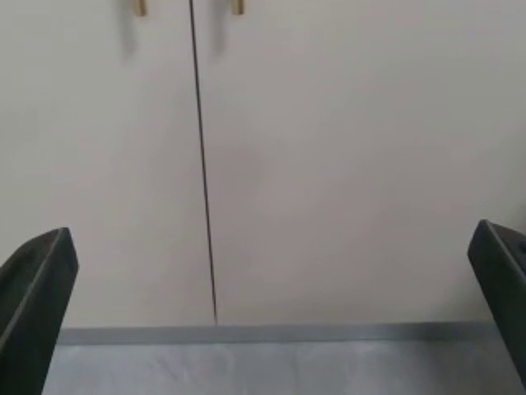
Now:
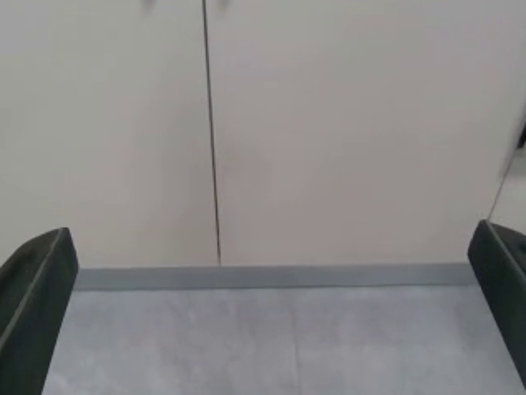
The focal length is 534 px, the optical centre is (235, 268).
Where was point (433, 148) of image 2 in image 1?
[459, 207]
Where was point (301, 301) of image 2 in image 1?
[305, 358]
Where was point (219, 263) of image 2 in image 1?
[216, 321]
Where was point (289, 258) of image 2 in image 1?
[293, 317]
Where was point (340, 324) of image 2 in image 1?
[349, 386]
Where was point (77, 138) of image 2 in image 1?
[52, 196]
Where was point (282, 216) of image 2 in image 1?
[286, 276]
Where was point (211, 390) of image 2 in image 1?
out of view
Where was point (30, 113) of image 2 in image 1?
out of view
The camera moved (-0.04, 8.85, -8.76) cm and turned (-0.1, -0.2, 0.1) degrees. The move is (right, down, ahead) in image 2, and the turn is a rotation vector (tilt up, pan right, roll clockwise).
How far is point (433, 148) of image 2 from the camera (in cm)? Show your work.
Same point in image 1: (459, 207)
Lens distortion: small
Corrected for the turn = (459, 207) rotated by (0.1, 0.2, -0.1) degrees = (461, 206)
Disparity in y = 206 − 148 = 58 px
Pixels from centre = 206 − 268 = -62 px
Depth = (focal length × move down − pixels from centre × move ahead) ÷ disparity = (534 × 8.85 − (-62) × (-8.76)) ÷ 58 = (4725.9 − 543.12) ÷ 58 = 4182.78 ÷ 58 = 72.1 cm
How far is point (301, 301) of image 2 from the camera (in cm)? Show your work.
Same point in image 1: (305, 358)
Lens distortion: small
Corrected for the turn = (305, 358) rotated by (0.1, 0.2, -0.1) degrees = (307, 357)
Disparity in y = 357 − 301 = 56 px
Pixels from centre = 357 − 268 = 89 px
Depth = (focal length × move down − pixels from centre × move ahead) ÷ disparity = (534 × 8.85 − 89 × (-8.76)) ÷ 56 = (4725.9 − (-779.64)) ÷ 56 = 5505.54 ÷ 56 = 98.3 cm
